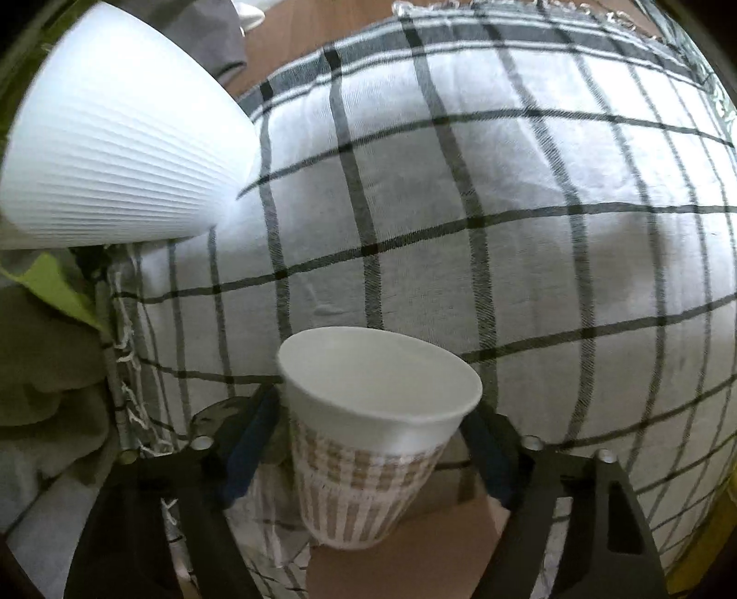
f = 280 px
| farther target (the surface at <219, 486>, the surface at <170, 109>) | The surface at <170, 109>. |
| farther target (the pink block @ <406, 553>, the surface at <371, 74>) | The surface at <371, 74>. |
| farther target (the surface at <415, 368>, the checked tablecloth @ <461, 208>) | The checked tablecloth @ <461, 208>. |
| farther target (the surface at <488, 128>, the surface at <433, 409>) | The surface at <488, 128>. |
